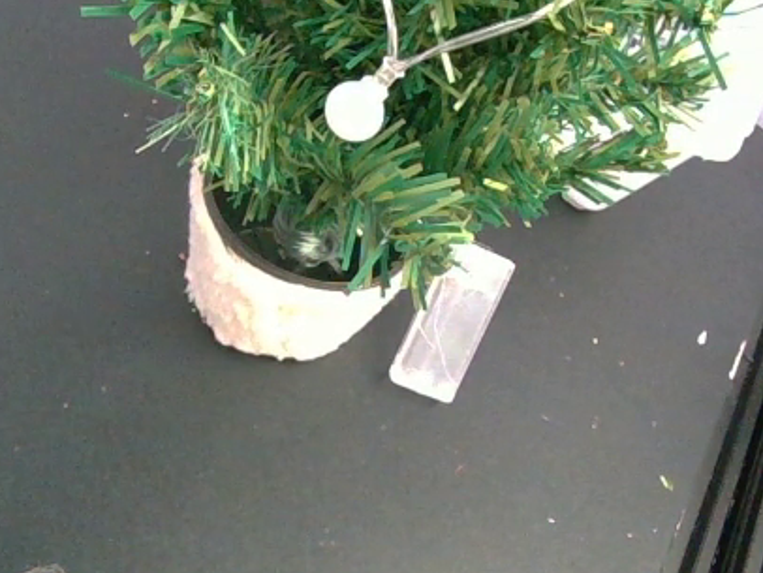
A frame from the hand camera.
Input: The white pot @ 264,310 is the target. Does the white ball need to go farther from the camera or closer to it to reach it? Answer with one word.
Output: farther
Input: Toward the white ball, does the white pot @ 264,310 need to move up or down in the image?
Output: up
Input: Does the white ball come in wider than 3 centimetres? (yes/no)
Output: no
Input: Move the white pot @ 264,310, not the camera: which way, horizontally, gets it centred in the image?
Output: right
